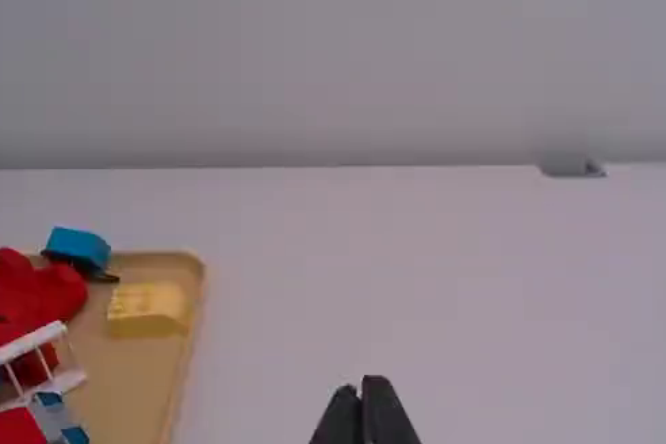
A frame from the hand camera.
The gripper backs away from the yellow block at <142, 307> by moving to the right.
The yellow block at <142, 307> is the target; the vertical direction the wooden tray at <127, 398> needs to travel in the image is up.
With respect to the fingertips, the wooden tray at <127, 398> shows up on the left side of the frame.
